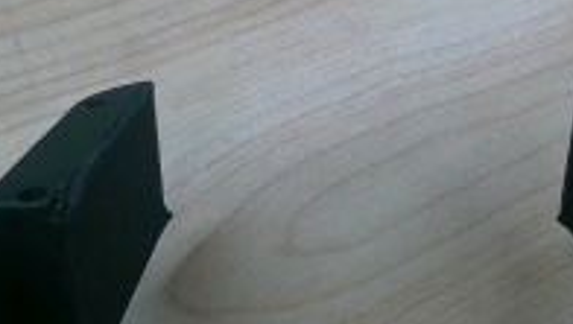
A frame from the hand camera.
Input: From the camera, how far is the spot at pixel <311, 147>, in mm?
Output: It's about 120 millimetres away.
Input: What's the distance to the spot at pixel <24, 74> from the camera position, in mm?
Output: 129 millimetres or so.
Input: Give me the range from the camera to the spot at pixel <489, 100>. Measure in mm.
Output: 122 millimetres, roughly.
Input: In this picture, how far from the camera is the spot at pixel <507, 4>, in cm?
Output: 13.2 centimetres, roughly.
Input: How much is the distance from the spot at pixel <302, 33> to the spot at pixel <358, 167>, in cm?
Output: Roughly 3.2 centimetres in a straight line.
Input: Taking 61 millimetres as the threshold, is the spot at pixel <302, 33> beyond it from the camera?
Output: Yes.
